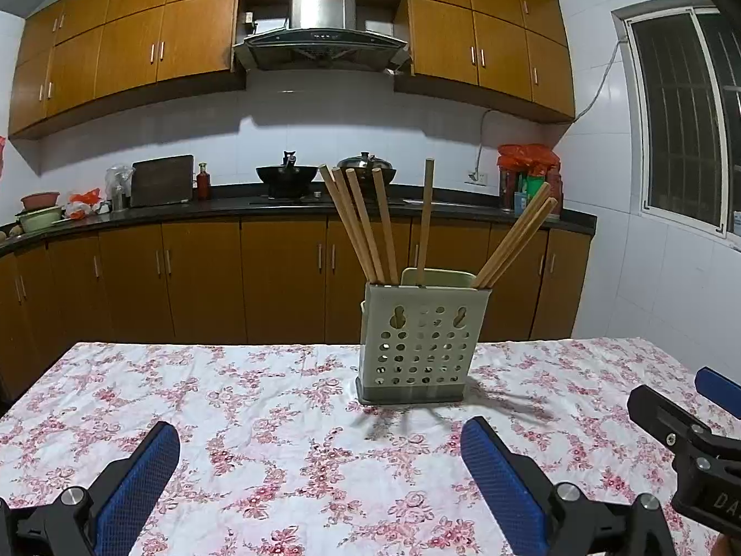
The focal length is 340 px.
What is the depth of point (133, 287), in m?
1.490
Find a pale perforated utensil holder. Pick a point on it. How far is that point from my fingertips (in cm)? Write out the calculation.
Where the fingertips would meet: pixel (320, 413), depth ≈ 13.1 cm
Pale perforated utensil holder: pixel (418, 333), depth ≈ 34.6 cm
Forward = object depth - fingertip depth = 34.6 - 13.1 = 21.5 cm
Right of the fingertips ≈ 10.2 cm
Down from the fingertips ≈ -2.6 cm
Distance = √(forward² + right² + down²) = √(21.5² + 10.2² + (-2.6)²) = 23.9 cm
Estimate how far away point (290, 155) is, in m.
1.429
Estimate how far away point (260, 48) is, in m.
1.245
